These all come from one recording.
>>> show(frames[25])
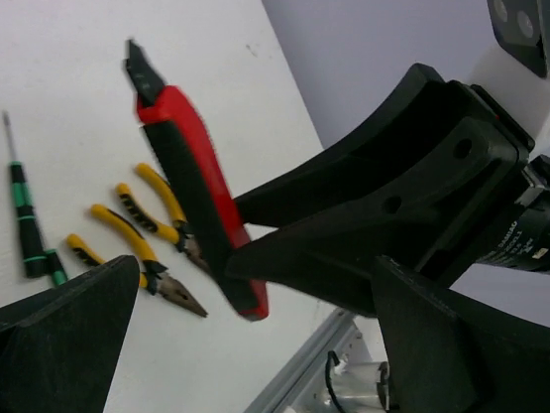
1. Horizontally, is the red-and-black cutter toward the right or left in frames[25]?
left
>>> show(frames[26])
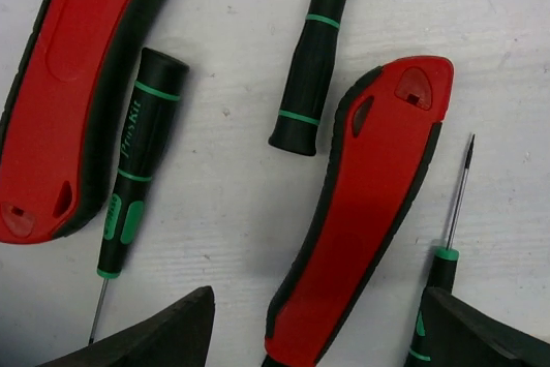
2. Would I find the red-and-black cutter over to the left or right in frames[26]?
right
